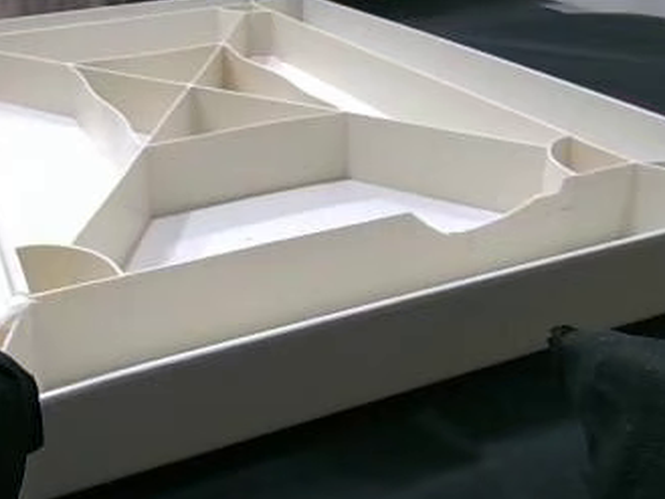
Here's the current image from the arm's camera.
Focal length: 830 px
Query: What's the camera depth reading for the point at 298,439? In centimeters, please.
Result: 21.6
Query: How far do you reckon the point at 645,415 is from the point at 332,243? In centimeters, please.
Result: 13.5
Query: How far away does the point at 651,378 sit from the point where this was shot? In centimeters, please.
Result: 8.8
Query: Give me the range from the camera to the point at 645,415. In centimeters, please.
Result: 8.8
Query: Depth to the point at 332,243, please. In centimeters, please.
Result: 21.8
